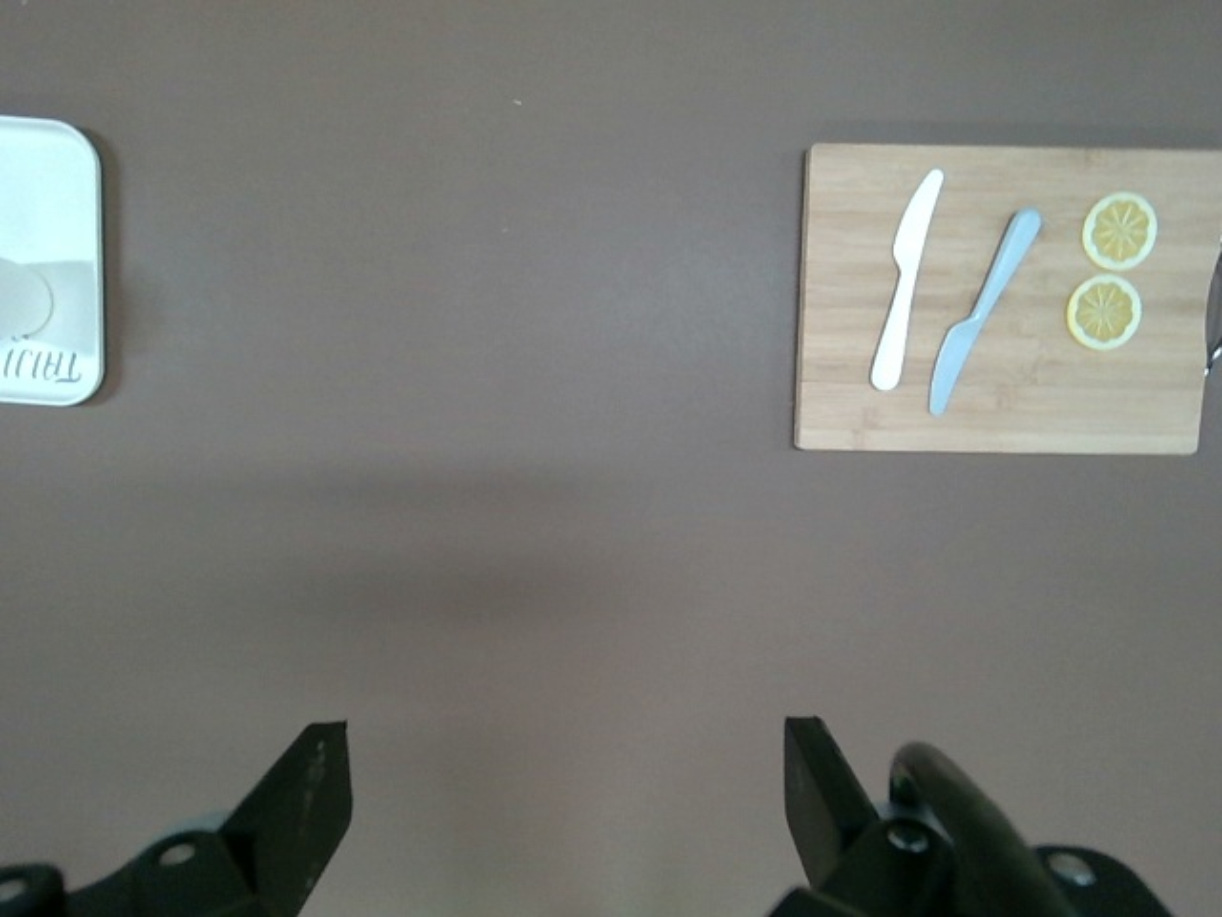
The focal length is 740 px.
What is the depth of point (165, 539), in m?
0.618
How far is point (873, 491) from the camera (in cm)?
61.7
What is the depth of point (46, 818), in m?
0.647
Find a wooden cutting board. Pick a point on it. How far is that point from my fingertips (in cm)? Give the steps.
Where the fingertips would meet: pixel (566, 730), depth ≈ 16.4 cm
Wooden cutting board: pixel (1033, 392), depth ≈ 59.7 cm
Ahead = object depth - fingertip depth = 59.7 - 16.4 = 43.3 cm
Right of the fingertips ≈ 35.1 cm
Down from the fingertips ≈ -11.6 cm
Total distance = √(ahead² + right² + down²) = √(43.3² + 35.1² + (-11.6)²) = 56.9 cm
